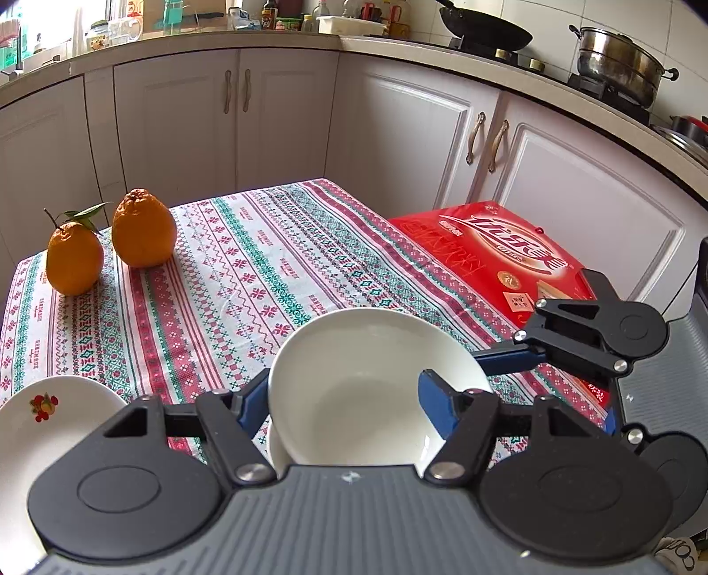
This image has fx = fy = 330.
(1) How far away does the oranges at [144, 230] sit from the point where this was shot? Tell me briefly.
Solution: I'd estimate 11.8 inches.
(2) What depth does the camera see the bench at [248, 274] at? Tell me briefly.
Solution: The depth is 14.1 inches.
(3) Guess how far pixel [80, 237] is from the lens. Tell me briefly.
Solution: Somewhere near 10.3 inches.
